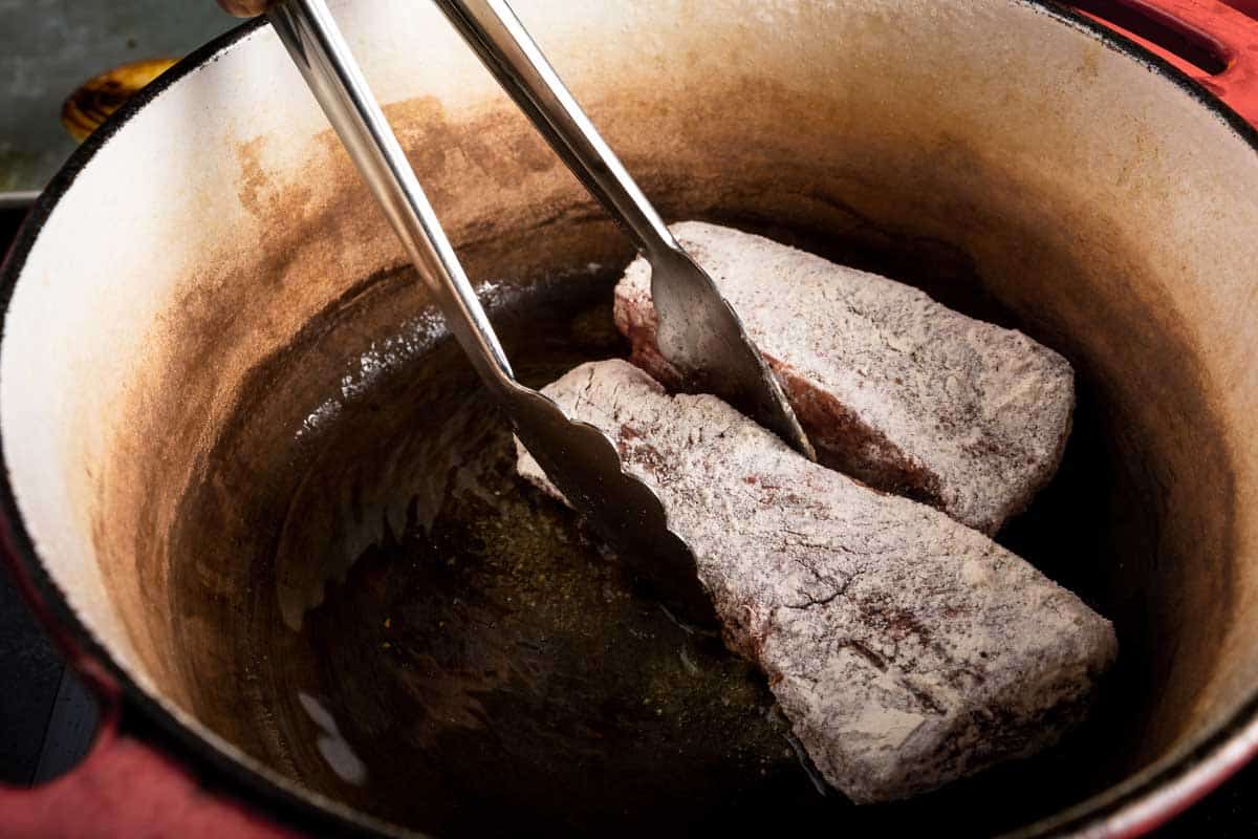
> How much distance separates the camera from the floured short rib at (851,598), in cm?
Approximately 36.8 cm.
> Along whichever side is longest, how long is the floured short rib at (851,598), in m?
Approximately 0.140 m.
